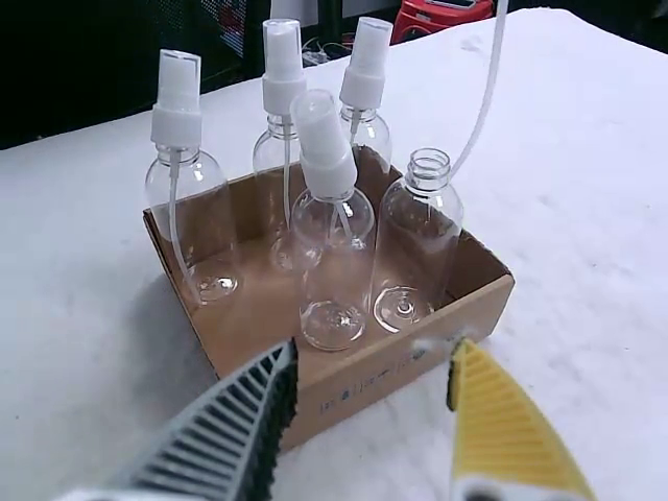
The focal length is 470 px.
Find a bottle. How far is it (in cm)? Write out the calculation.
Position in the image: (332, 224)
Endpoints: (291, 220), (374, 220)
Apparent size = 374 - 291 = 83 px
Real size ≈ 4.1 cm
Depth = focal length · real size / apparent size = 470 · 4.1 / 83 = 23.2 cm
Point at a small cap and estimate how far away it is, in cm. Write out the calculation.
Position in the image: (328, 162)
Endpoints: (308, 90), (337, 197)
Apparent size = √((337 - 308)² + (197 - 90)²) = 111 px
Real size ≈ 4.7 cm
Depth = focal length · real size / apparent size = 470 · 4.7 / 111 = 19.9 cm
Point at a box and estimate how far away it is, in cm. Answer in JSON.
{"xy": [341, 381], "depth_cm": 22.2}
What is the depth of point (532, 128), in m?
0.459
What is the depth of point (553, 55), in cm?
57.6
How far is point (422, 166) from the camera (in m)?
0.225
